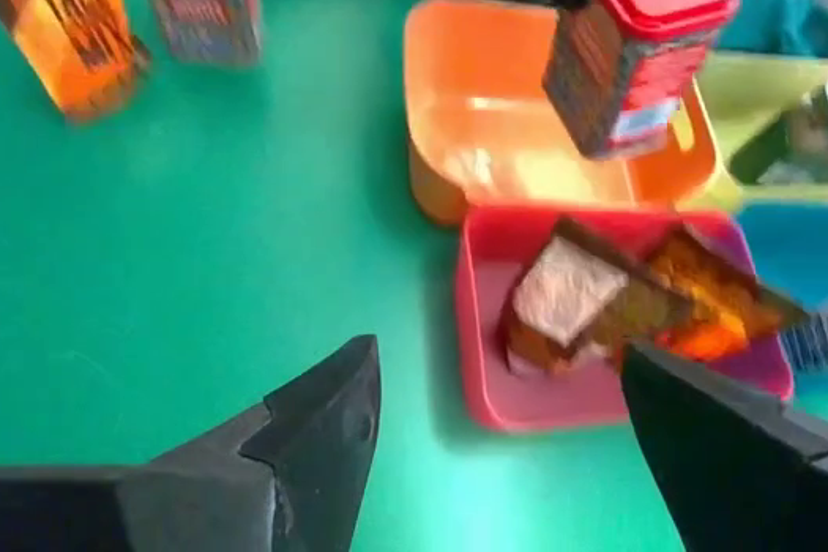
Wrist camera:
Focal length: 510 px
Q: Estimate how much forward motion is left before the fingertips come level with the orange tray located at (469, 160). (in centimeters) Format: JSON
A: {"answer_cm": 29.6}
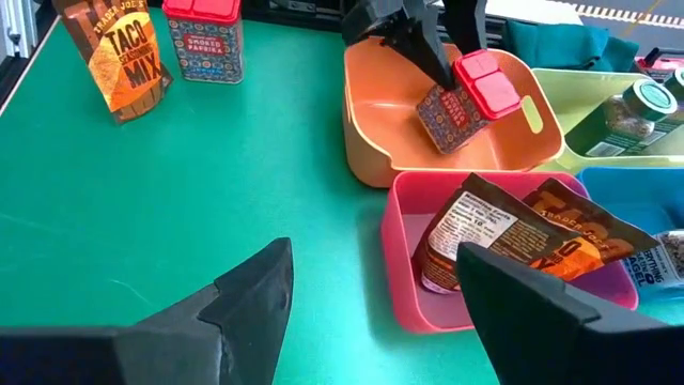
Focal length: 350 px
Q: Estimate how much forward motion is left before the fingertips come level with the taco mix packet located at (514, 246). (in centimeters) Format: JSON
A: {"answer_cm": 12.0}
